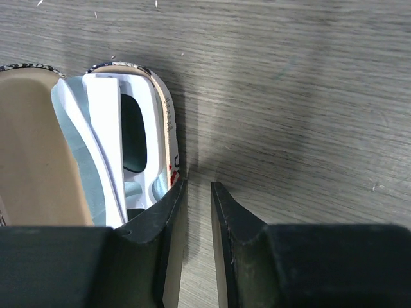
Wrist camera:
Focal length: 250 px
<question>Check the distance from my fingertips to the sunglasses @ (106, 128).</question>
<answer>2.4 inches</answer>
